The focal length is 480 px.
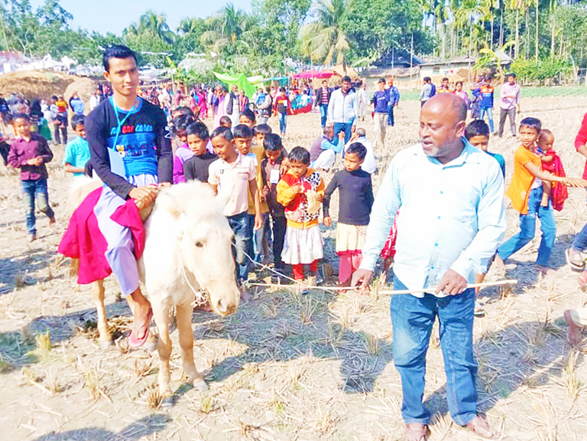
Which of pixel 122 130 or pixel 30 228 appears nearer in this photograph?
pixel 122 130

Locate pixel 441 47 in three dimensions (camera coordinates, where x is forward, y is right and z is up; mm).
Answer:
(72142, 21767, 25574)

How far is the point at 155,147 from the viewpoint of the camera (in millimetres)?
4265

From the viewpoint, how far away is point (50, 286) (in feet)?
20.8

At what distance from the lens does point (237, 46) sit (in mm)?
54908

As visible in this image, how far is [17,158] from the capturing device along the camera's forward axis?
24.8 ft

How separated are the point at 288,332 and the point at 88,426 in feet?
7.19

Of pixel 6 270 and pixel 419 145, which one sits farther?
pixel 6 270

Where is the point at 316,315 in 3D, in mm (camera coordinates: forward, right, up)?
(5629, 267, -1102)

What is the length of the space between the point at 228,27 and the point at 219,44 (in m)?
3.52

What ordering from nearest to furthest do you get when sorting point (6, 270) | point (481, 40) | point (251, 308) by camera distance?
point (251, 308)
point (6, 270)
point (481, 40)

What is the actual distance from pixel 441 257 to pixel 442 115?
0.90 metres

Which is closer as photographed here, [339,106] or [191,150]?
[191,150]

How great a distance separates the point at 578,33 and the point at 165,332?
202ft

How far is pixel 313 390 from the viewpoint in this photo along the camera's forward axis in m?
4.25

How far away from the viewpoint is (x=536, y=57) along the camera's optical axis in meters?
48.9

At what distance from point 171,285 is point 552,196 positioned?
481cm

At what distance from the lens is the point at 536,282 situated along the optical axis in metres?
6.30

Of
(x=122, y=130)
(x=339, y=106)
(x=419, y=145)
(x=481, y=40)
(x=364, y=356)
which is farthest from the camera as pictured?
(x=481, y=40)

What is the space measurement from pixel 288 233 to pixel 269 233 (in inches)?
47.1

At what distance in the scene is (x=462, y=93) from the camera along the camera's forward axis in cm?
1514

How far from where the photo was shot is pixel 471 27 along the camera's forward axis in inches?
2164

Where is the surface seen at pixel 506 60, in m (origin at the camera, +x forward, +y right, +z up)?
(47.71, 20.60, 15.47)
